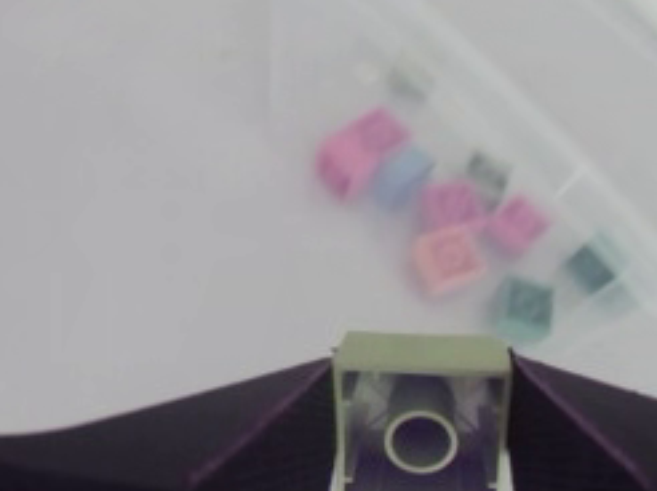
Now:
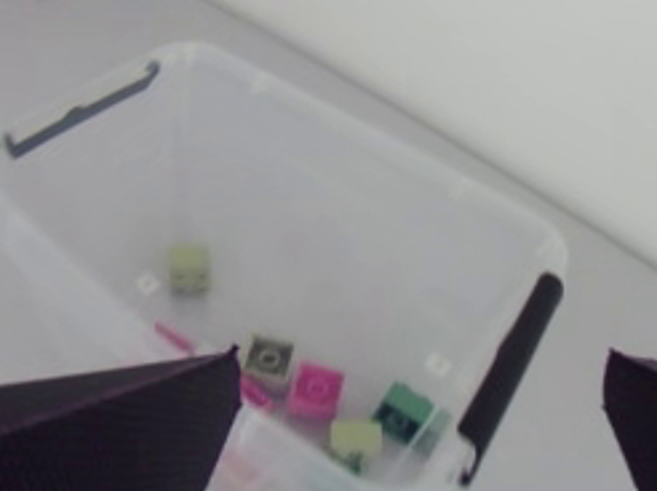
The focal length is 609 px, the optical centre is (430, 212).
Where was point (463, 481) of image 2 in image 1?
out of view
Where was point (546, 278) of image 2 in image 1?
out of view
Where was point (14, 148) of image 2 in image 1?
out of view
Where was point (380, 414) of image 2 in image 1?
[577, 257]
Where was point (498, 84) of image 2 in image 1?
out of view
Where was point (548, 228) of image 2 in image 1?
out of view
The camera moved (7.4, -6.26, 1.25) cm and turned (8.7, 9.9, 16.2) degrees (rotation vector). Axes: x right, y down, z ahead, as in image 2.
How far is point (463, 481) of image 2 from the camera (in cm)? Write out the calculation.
In image 1: out of view, so can't triangulate
Depth by eye ~ 19.9 cm
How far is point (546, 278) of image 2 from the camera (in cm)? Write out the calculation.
In image 1: out of view, so can't triangulate
Depth by eye ~ 28.1 cm
